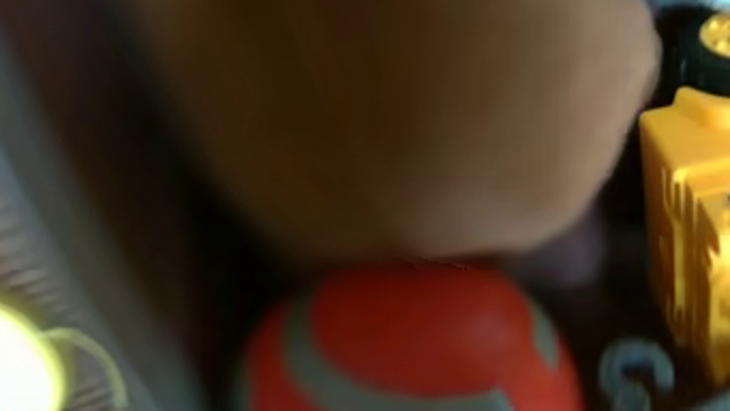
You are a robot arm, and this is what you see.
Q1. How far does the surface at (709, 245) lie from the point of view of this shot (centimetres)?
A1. 10.9

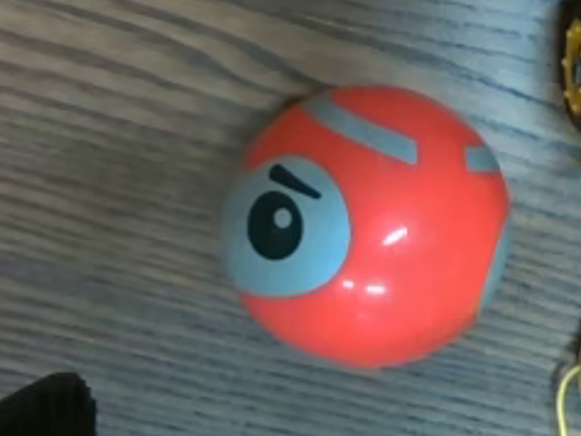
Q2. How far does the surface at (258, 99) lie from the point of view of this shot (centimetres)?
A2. 19.8

